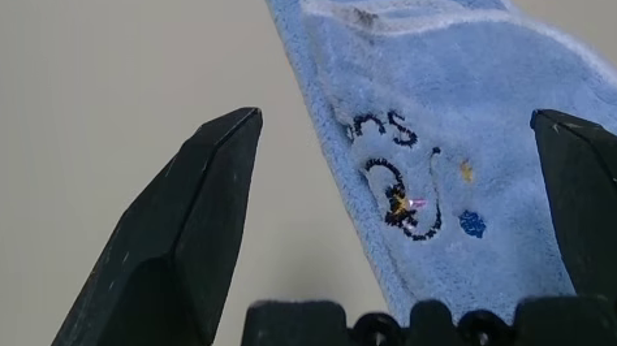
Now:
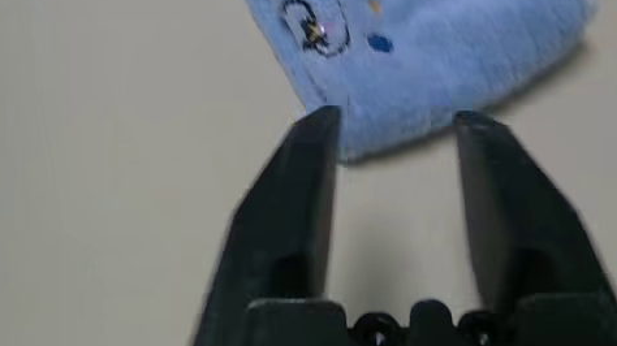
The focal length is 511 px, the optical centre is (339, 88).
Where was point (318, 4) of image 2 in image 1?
[408, 172]
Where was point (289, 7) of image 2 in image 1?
[374, 167]
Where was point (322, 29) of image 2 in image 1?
[410, 203]
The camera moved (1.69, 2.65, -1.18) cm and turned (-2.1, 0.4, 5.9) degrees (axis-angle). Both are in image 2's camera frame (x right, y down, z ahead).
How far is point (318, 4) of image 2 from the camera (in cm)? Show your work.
Same point in image 1: (408, 172)
Lens distortion: small
With the camera's turn undone = (408, 172) rotated by (2.1, -0.4, -5.9) degrees = (411, 146)
Shift in y = 146 − 4 = 142 px
Pixels from centre = 146 − 88 = 58 px
Depth = (focal length × move down − pixels from centre × move ahead) ÷ shift = (511 × 2.65 − 58 × (-1.18)) ÷ 142 = (1354.15 − (-68.44)) ÷ 142 = 1422.59 ÷ 142 = 10.0 cm
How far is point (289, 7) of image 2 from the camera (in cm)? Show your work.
Same point in image 1: (374, 167)
Lens distortion: small
With the camera's turn undone = (374, 167) rotated by (2.1, -0.4, -5.9) degrees = (377, 144)
Shift in y = 144 − 7 = 137 px
Pixels from centre = 144 − 88 = 56 px
Depth = (focal length × move down − pixels from centre × move ahead) ÷ shift = (511 × 2.65 − 56 × (-1.18)) ÷ 137 = (1354.15 − (-66.08)) ÷ 137 = 1420.23 ÷ 137 = 10.4 cm
